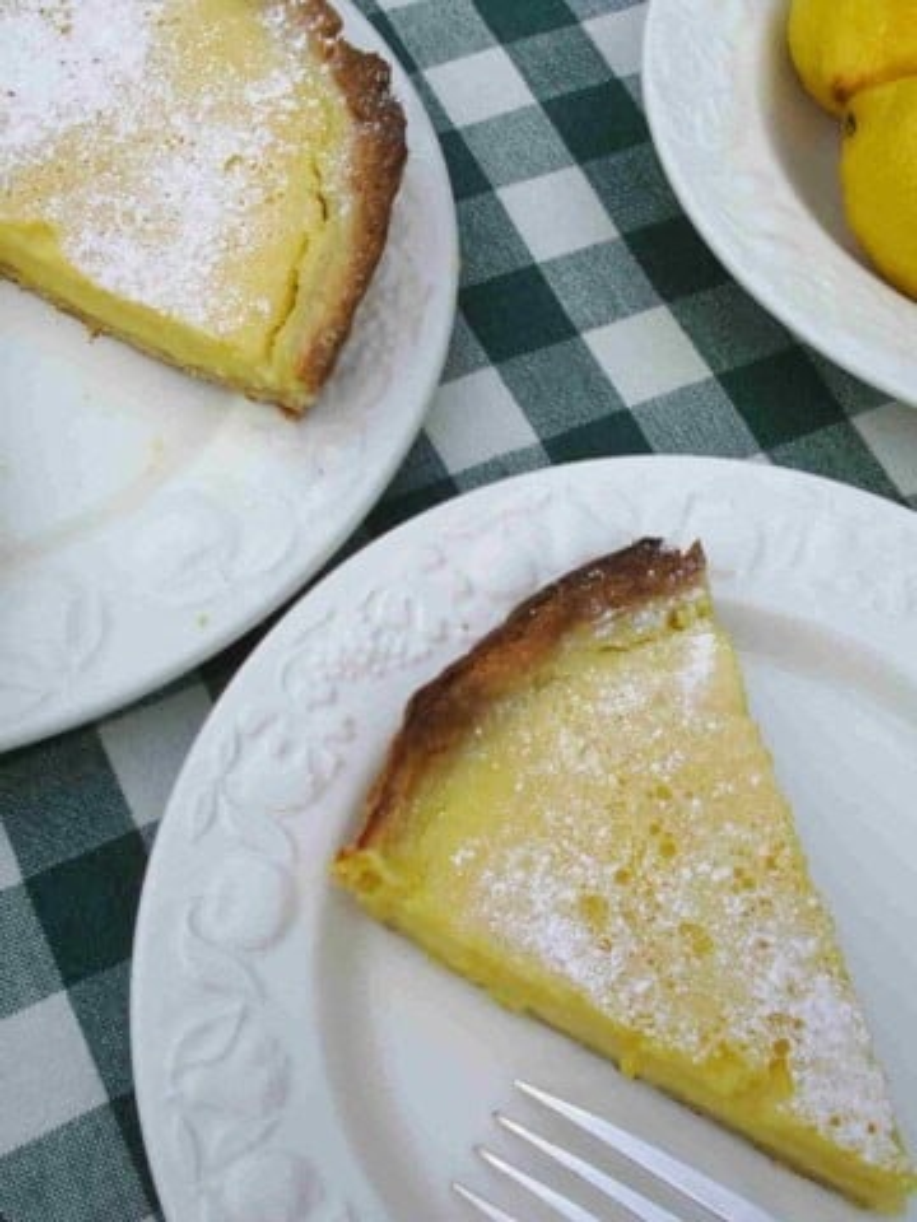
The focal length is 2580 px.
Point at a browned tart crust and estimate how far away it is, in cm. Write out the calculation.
Pixel: (518, 658)
Edge pixels: (342, 851), (699, 543)
Apparent size = sqrt((699 - 342)^2 + (851 - 543)^2) = 472 px
Physical size: about 9.0 cm
Distance = focal length * physical size / apparent size = 2580 * 9.0 / 472 = 49.2 cm
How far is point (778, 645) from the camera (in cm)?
52.3
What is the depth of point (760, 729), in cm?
51.5
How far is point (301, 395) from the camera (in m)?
0.54
